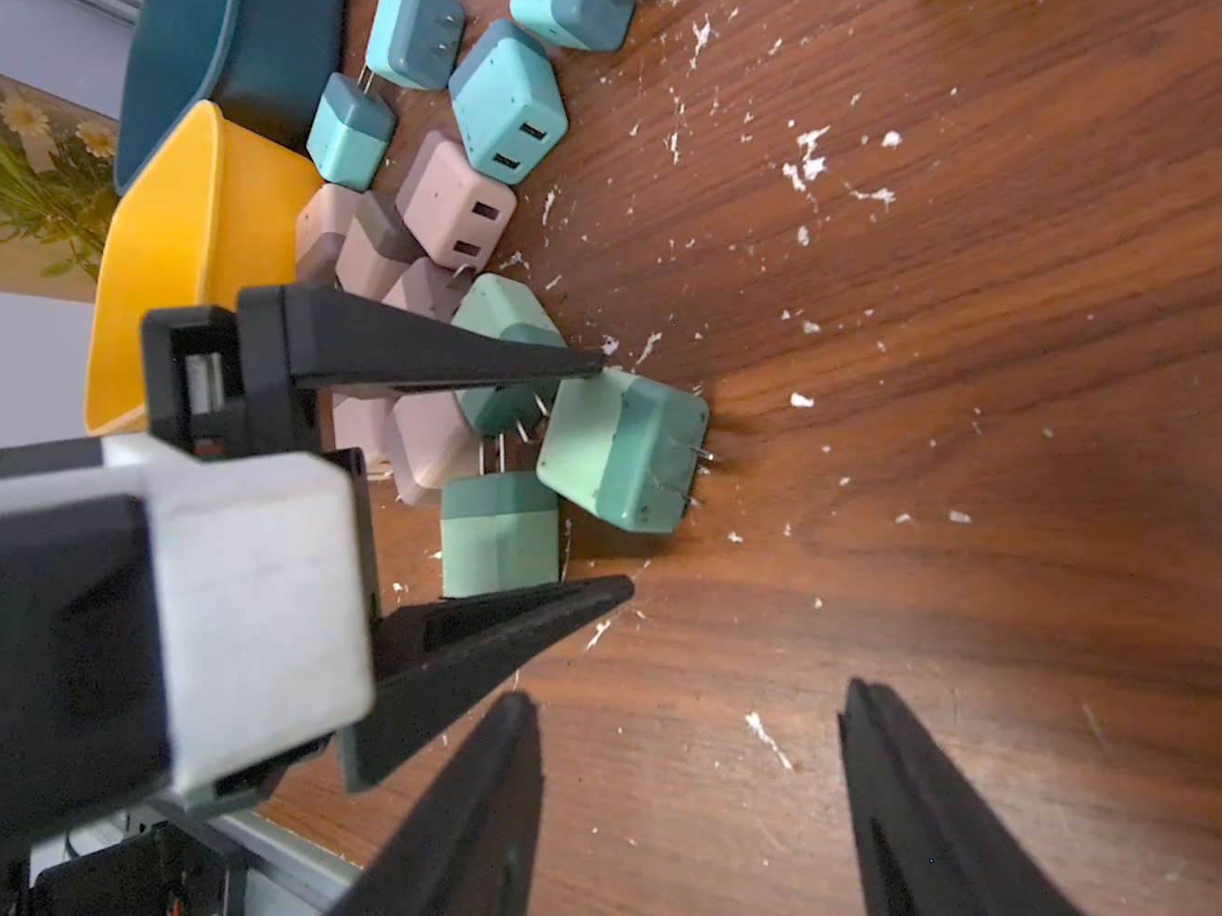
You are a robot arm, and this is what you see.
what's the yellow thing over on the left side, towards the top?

a yellow plastic bin

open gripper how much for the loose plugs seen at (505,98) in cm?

4.7

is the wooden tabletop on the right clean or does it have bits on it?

It's littered with small white scraps and flecks.

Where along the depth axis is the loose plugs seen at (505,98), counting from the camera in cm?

25.1

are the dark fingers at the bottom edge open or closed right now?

They're open, with a clear gap between them.

